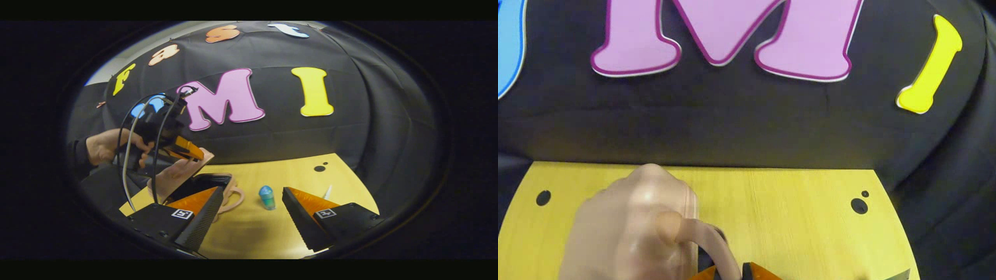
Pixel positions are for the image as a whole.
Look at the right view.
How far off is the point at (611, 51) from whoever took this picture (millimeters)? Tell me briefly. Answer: Roughly 197 mm.
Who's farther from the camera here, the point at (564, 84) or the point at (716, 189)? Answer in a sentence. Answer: I think the point at (716, 189).
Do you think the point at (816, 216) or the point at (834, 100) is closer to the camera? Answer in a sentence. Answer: The point at (834, 100) is nearer.
